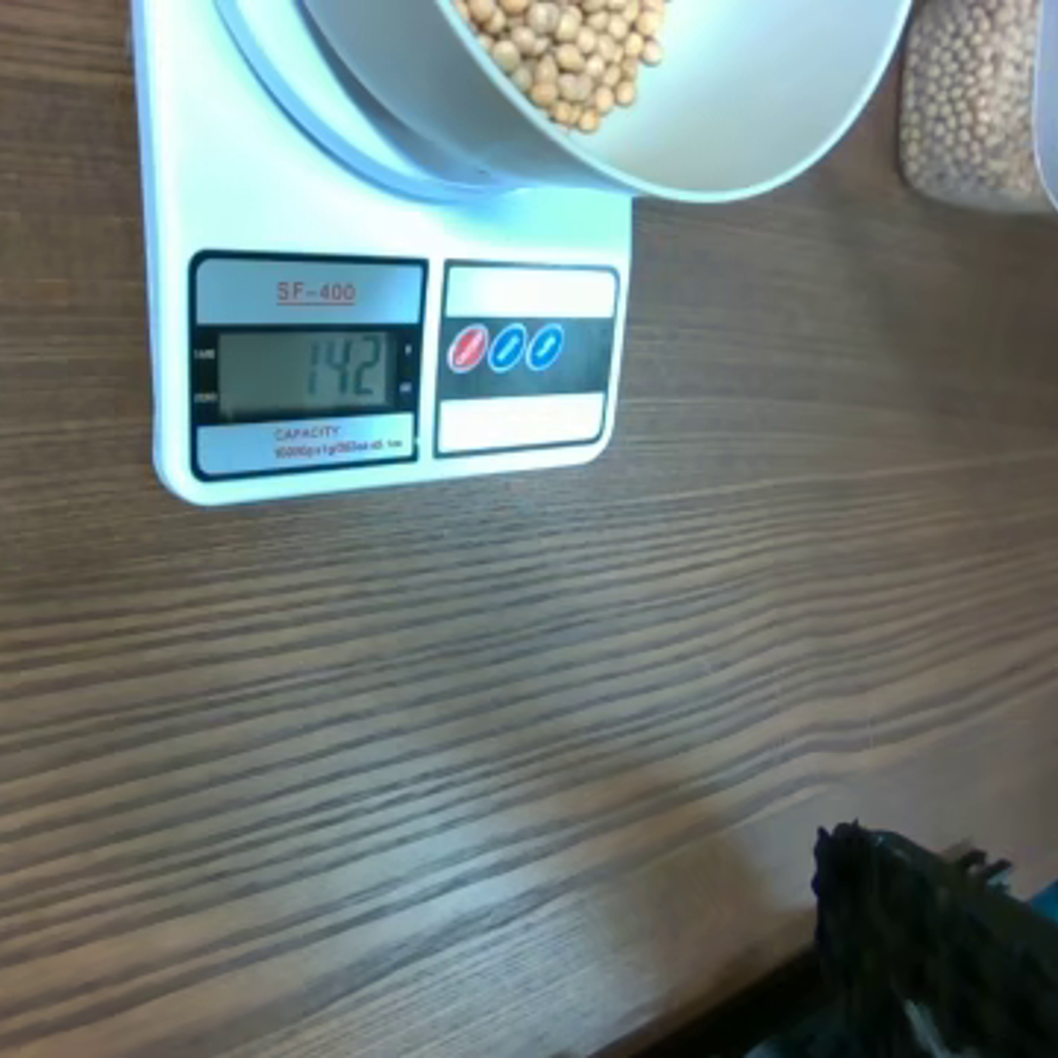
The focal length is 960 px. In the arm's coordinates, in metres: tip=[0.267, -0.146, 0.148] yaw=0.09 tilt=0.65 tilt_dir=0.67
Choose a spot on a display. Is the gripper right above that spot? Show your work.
Display: at (295, 371)
Spot straight below the gripper: (37, 598)
Error right in the image: about 0.060 m
Error up in the image: about 0.056 m
Image right, in the arm's axes = (cos(yaw), sin(yaw)) = (cos(0.09), sin(0.09)) = (0.996, 0.090)
Image up, in the arm's axes = (-sin(yaw), cos(yaw)) = (-0.090, 0.996)
Move = error right * image right + error up * image up = 0.060 * (0.996, 0.090) + 0.056 * (-0.090, 0.996) = (0.055, 0.061) m
New position = tip + move = (0.267, -0.146) + (0.055, 0.061) = (0.322, -0.085) m
Length of the move = sqrt(0.055^2 + 0.061^2) = 0.082 m
Lined up (within 0.02 m)? 0.082 >= 0.02, so no
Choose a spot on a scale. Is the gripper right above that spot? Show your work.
Scale: at (386, 292)
Spot straight below the gripper: (37, 598)
Error right in the image: about 0.086 m
Error up in the image: about 0.078 m
Image right, in the arm's axes = (cos(yaw), sin(yaw)) = (cos(0.09), sin(0.09)) = (0.996, 0.090)
Image up, in the arm's axes = (-sin(yaw), cos(yaw)) = (-0.090, 0.996)
Move = error right * image right + error up * image up = 0.086 * (0.996, 0.090) + 0.078 * (-0.090, 0.996) = (0.079, 0.085) m
New position = tip + move = (0.267, -0.146) + (0.079, 0.085) = (0.346, -0.061) m
Length of the move = sqrt(0.079^2 + 0.085^2) = 0.116 m
Lined up (within 0.02 m)? 0.116 >= 0.02, so no
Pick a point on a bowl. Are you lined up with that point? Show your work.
Bowl: at (759, 86)
Spot straight below the gripper: (37, 598)
Error right in the image: about 0.159 m
Error up in the image: about 0.127 m
Image right, in the arm's axes = (cos(yaw), sin(yaw)) = (cos(0.09), sin(0.09)) = (0.996, 0.090)
Image up, in the arm's axes = (-sin(yaw), cos(yaw)) = (-0.090, 0.996)
Move = error right * image right + error up * image up = 0.159 * (0.996, 0.090) + 0.127 * (-0.090, 0.996) = (0.147, 0.141) m
New position = tip + move = (0.267, -0.146) + (0.147, 0.141) = (0.414, -0.005) m
Length of the move = sqrt(0.147^2 + 0.141^2) = 0.204 m
Lined up (within 0.02 m)? 0.204 >= 0.02, so no
